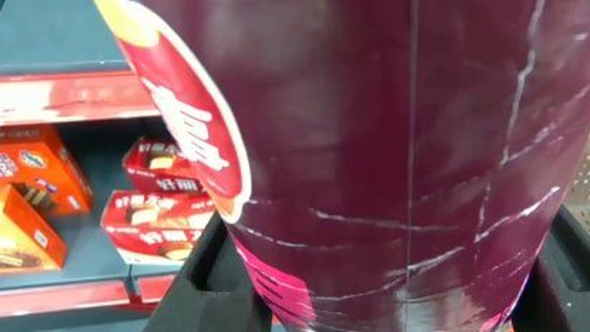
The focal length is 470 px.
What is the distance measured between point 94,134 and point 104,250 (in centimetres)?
20.5

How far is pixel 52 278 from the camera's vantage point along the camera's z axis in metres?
0.73

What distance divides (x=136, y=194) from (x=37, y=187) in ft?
0.52

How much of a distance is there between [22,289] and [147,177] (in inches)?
9.80

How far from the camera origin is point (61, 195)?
2.473 feet

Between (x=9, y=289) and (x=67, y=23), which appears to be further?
(x=9, y=289)

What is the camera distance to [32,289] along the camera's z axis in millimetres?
727

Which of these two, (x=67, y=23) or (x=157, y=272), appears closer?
(x=67, y=23)

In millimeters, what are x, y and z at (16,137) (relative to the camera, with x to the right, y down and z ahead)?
(-370, -38, 677)

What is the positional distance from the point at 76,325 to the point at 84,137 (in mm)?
445

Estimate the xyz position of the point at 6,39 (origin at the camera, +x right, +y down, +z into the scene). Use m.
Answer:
(-0.234, -0.104, 0.414)

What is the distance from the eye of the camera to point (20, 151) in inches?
26.81

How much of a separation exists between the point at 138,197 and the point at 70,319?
1.652 feet

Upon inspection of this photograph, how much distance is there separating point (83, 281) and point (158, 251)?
0.399 ft

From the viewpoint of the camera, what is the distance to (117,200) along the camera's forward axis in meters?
0.69

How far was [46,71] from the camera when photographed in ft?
1.29

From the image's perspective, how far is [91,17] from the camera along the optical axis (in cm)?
42.4

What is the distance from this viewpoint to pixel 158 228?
0.67 metres

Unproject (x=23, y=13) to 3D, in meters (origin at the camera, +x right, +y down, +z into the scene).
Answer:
(-0.231, -0.131, 0.432)

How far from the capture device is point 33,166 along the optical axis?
703mm
